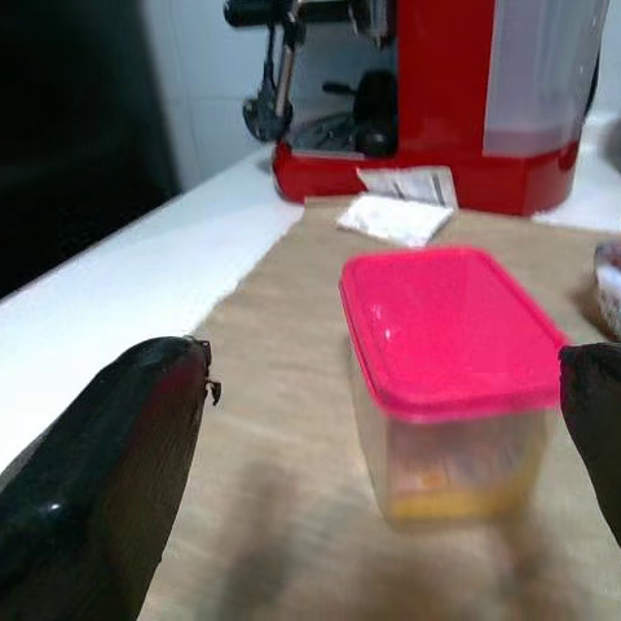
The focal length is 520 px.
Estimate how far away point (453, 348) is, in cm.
15.7
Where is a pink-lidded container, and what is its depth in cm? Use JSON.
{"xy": [445, 368], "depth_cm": 14.9}
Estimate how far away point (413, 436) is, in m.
0.157
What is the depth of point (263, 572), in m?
0.167
